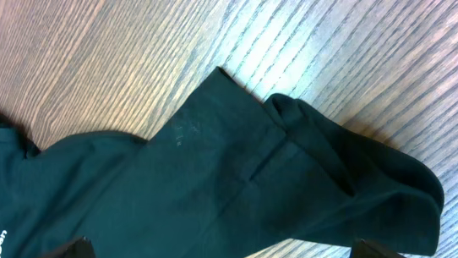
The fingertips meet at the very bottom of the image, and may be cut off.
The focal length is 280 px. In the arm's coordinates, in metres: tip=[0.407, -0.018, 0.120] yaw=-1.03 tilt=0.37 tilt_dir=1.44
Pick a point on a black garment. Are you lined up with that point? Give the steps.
Black garment: at (253, 174)
Spot straight below the gripper: (267, 166)
Offset right in the image ~ -0.011 m
Offset up in the image ~ -0.009 m
Image right, in the arm's axes = (cos(yaw), sin(yaw)) = (cos(-1.03), sin(-1.03)) = (0.515, -0.857)
Image up, in the arm's axes = (-sin(yaw), cos(yaw)) = (0.857, 0.515)
Move = offset right * image right + offset up * image up = -0.011 * (0.515, -0.857) + (-0.009) * (0.857, 0.515) = (-0.013, 0.005) m
New position = tip + move = (0.407, -0.018) + (-0.013, 0.005) = (0.394, -0.013) m
Length of the move = sqrt((-0.013)**2 + 0.005**2) = 0.014 m
Lined up (within 0.02 m)? 0.014 < 0.02, so yes
